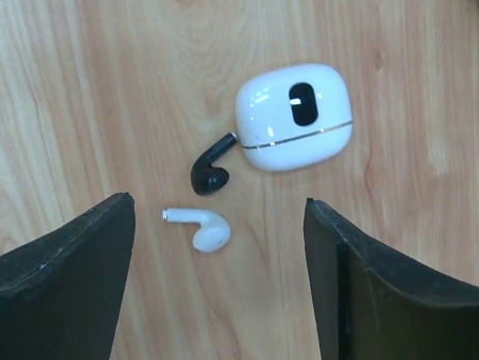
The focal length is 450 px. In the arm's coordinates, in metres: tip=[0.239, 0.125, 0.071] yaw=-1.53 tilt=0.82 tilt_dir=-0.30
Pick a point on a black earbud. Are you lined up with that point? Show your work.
Black earbud: pixel (210, 178)
Spot straight below the gripper: (178, 181)
Gap right in the picture ≈ 0.012 m
Gap up in the picture ≈ 0.002 m
Picture right, in the arm's axes = (cos(yaw), sin(yaw)) = (cos(-1.53), sin(-1.53)) = (0.041, -0.999)
Picture up, in the arm's axes = (-sin(yaw), cos(yaw)) = (0.999, 0.041)
Move = gap right * picture right + gap up * picture up = 0.012 * (0.041, -0.999) + 0.002 * (0.999, 0.041) = (0.002, -0.012) m
Target = tip + move = (0.239, 0.125) + (0.002, -0.012) = (0.241, 0.113) m
Distance to move = sqrt(0.002^2 + (-0.012)^2) = 0.012 m
Lined up (within 0.02 m)? 0.012 < 0.02, so yes
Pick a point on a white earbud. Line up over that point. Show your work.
White earbud: pixel (212, 234)
Spot straight below the gripper: (178, 181)
Gap right in the picture ≈ 0.013 m
Gap up in the picture ≈ -0.025 m
Picture right, in the arm's axes = (cos(yaw), sin(yaw)) = (cos(-1.53), sin(-1.53)) = (0.041, -0.999)
Picture up, in the arm's axes = (-sin(yaw), cos(yaw)) = (0.999, 0.041)
Move = gap right * picture right + gap up * picture up = 0.013 * (0.041, -0.999) + (-0.025) * (0.999, 0.041) = (-0.024, -0.014) m
Target = tip + move = (0.239, 0.125) + (-0.024, -0.014) = (0.215, 0.111) m
Distance to move = sqrt((-0.024)^2 + (-0.014)^2) = 0.028 m
Lined up before moving (within 0.02 m)? 0.028 >= 0.02, so no
